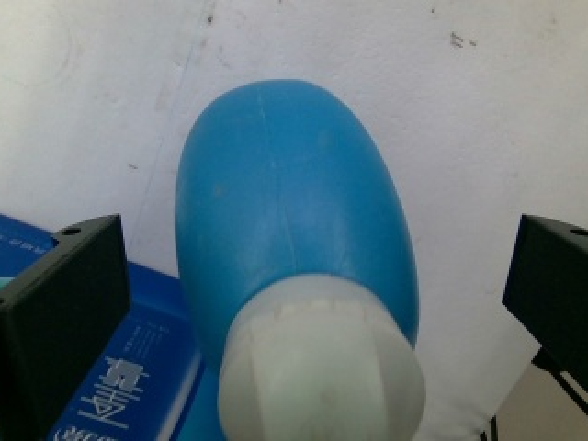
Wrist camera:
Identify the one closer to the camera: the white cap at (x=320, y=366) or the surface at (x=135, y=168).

the white cap at (x=320, y=366)

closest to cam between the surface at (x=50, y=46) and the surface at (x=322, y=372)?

the surface at (x=322, y=372)

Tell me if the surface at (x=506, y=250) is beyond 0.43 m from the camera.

no

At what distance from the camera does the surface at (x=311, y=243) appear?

roughly 0.07 m

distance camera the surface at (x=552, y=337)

roughly 0.09 m

